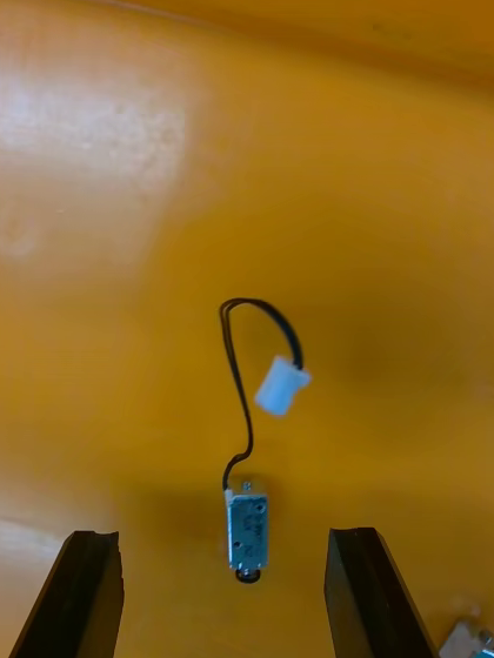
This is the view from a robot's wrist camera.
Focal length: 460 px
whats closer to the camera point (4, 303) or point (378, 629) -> point (378, 629)
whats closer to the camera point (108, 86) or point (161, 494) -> point (108, 86)
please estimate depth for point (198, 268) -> ~0.11 m
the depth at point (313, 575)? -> ~0.13 m
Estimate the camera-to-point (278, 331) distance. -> ~0.12 m
